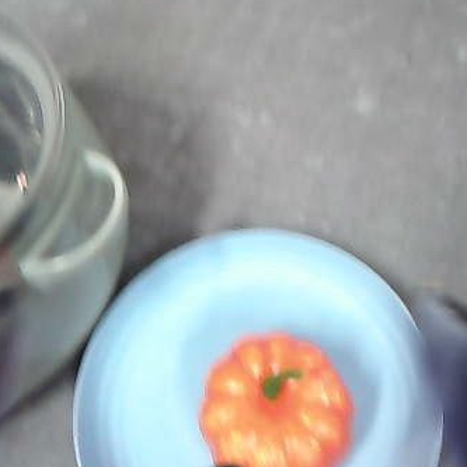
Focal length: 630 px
| fingertip advance needed to reach the blue plate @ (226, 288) | 0.231 metres |
| the blue plate horizontal offset from tool tip | right: 0.005 metres |
